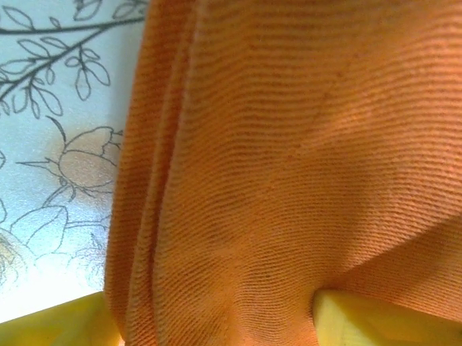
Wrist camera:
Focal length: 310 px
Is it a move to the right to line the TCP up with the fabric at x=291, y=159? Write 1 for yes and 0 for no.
1
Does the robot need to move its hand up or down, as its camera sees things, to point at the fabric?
up
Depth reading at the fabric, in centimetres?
6.4 cm
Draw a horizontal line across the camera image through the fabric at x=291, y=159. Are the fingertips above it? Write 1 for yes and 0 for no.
0
